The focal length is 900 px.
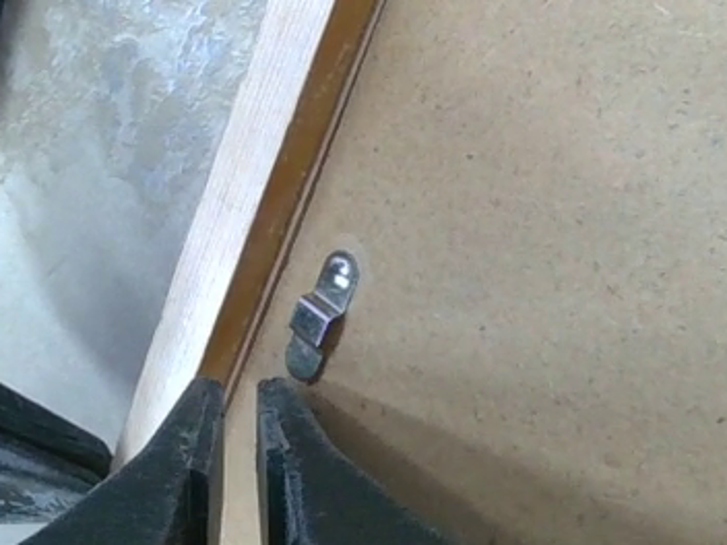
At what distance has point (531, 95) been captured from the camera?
121 mm

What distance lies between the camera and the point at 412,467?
0.13 m

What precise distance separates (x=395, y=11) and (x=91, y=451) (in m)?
0.10

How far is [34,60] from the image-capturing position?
9.49 inches

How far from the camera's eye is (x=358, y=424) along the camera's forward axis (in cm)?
14.2

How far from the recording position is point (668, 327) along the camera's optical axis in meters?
0.11

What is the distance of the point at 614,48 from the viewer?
0.11 metres

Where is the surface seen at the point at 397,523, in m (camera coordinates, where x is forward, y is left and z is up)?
(0.087, -0.003, -0.024)

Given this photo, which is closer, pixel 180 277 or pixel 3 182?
pixel 180 277

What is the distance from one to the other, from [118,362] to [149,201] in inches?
1.56

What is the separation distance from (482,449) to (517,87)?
1.93 inches

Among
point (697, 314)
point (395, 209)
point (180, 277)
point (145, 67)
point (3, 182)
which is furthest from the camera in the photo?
point (3, 182)

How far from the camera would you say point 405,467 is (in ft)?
0.44

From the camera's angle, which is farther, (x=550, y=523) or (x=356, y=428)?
(x=356, y=428)

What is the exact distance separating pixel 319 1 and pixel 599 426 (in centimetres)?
7.3

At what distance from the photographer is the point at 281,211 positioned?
5.86 inches

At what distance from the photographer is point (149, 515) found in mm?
85

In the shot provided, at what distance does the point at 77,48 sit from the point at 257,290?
0.11 m

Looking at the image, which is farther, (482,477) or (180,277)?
(180,277)

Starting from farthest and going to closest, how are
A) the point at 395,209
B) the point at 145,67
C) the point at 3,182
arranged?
1. the point at 3,182
2. the point at 145,67
3. the point at 395,209

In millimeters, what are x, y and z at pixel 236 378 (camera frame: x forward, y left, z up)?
(162, 23, -19)

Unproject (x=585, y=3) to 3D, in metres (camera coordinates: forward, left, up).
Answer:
(0.116, -0.027, 0.033)

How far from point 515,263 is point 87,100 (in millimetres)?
139
